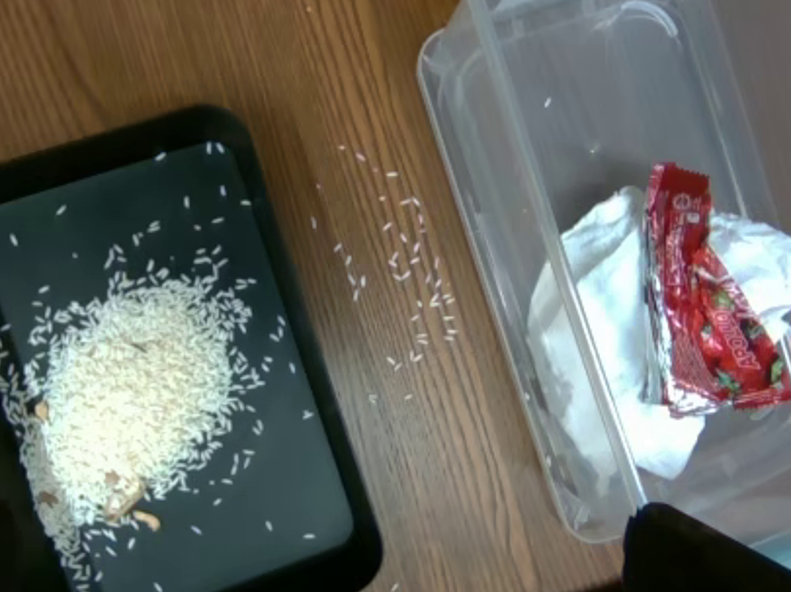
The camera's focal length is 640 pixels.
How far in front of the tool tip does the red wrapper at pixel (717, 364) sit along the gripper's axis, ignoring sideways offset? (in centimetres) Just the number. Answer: 21.5
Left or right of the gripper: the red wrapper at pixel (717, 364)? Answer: right
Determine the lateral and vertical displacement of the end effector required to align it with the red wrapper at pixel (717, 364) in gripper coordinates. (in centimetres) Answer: 20.6 right, 10.2 down
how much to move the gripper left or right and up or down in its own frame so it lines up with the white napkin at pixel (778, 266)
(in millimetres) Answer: 247 right, 60 down
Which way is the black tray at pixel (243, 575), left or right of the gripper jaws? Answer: left
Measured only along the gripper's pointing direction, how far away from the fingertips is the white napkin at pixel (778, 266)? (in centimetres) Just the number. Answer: 24.8
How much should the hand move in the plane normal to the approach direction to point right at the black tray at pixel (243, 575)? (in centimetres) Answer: 4.9 left, 23.1 down
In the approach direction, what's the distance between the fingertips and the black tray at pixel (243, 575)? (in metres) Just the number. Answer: 0.191
